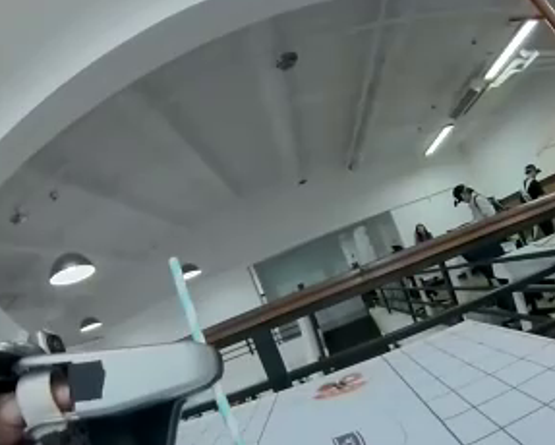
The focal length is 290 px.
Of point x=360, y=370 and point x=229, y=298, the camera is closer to point x=360, y=370.
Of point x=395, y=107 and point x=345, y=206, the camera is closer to point x=395, y=107.
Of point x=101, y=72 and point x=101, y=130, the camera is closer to point x=101, y=72.
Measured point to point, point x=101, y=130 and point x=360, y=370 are 3.69 m apart.
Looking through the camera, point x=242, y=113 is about 4.04 m away.
